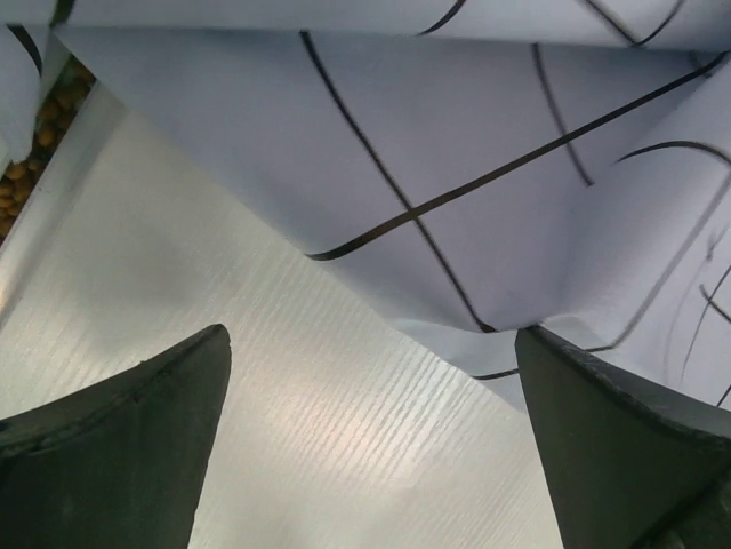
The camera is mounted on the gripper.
Q: Which object, the spot at pixel x=65, y=224 or the spot at pixel x=640, y=500, has more distance to the camera?
(A) the spot at pixel x=640, y=500
(B) the spot at pixel x=65, y=224
A: B
Q: Which object, the spot at pixel x=564, y=200 or the spot at pixel x=524, y=353, has more distance to the camera?
(A) the spot at pixel x=524, y=353
(B) the spot at pixel x=564, y=200
A: B
Q: Which object, the spot at pixel x=400, y=46 or the spot at pixel x=169, y=413, has more distance to the camera?
(A) the spot at pixel x=400, y=46
(B) the spot at pixel x=169, y=413
A: A
Q: I want to know how far the spot at pixel x=371, y=233 is from the camera.
(A) 167 millimeters
(B) 97 millimeters
(C) 57 millimeters
A: A
Q: Roughly how far is the spot at pixel x=524, y=353 from the spot at pixel x=169, y=413 in the actual scene?
(A) 95 millimeters
(B) 141 millimeters
(C) 64 millimeters
A: A
Q: What's the straight distance from the spot at pixel x=400, y=46 over to the spot at pixel x=564, y=200?
(A) 302 millimeters
(B) 165 millimeters
(C) 551 millimeters
(D) 91 millimeters
A: D
Q: What's the 3D distance the spot at pixel x=640, y=500 to the spot at pixel x=65, y=224?
(A) 153 millimeters
(B) 282 millimeters
A: A
